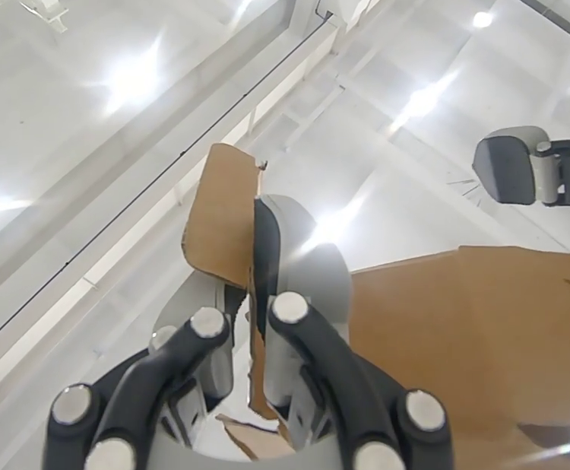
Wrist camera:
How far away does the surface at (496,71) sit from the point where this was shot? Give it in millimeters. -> 4481
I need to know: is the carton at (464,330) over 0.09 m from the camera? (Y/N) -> Y
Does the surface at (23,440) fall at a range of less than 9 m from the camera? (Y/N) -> Y
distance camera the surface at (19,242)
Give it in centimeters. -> 367.3
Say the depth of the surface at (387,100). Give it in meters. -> 4.339
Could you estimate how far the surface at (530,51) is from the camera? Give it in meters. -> 4.720
